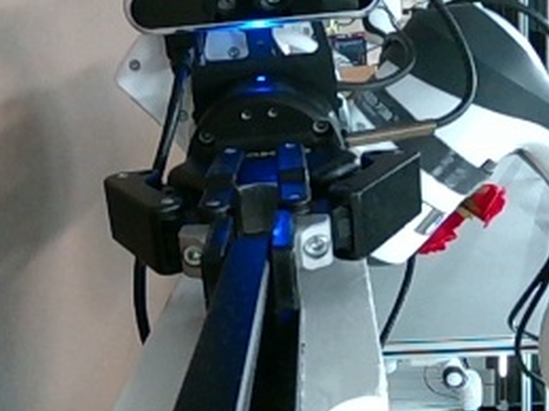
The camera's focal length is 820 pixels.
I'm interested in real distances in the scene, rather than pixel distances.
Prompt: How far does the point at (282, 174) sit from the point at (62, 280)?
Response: 284 mm

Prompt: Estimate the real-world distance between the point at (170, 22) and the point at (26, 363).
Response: 234 mm

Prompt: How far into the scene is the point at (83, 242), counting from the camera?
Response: 587 mm

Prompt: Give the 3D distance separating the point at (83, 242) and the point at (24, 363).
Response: 131 mm

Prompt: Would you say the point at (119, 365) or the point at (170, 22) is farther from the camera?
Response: the point at (119, 365)

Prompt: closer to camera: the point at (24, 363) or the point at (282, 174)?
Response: the point at (282, 174)

